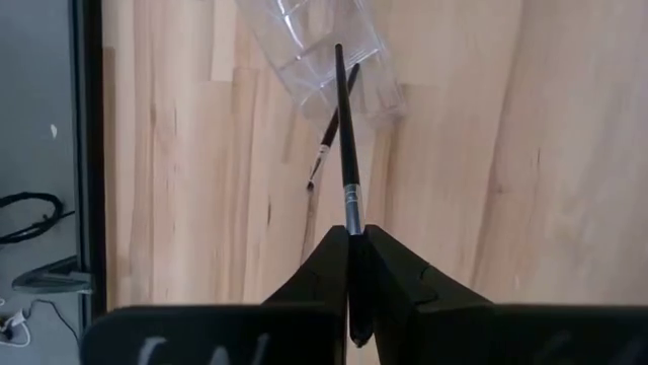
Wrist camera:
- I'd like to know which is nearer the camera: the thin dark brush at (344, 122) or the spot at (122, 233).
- The thin dark brush at (344, 122).
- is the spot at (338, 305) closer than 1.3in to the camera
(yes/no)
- No.
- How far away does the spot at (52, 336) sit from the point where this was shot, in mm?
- 1700mm.
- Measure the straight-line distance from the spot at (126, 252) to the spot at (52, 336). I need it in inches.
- 76in.
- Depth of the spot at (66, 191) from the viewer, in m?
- 1.54m.
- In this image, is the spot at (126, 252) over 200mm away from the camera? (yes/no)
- Yes.
